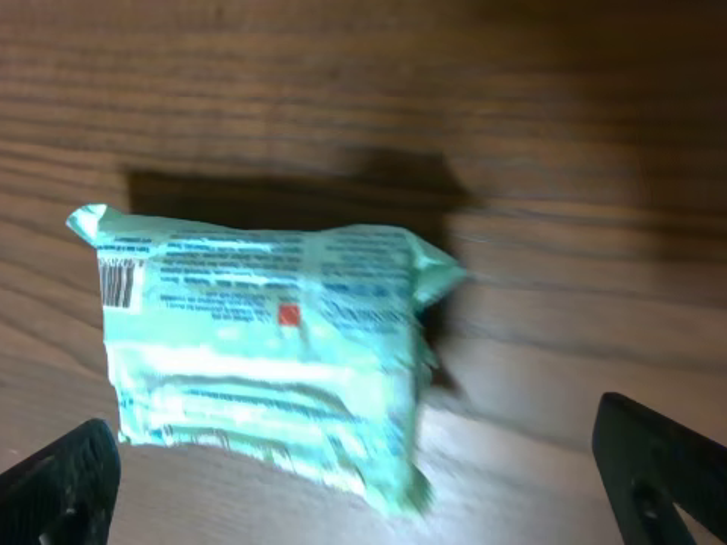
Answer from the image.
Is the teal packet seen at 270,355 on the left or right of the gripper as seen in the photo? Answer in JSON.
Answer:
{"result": "left"}
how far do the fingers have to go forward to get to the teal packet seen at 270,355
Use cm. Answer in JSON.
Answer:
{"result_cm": 3.2}
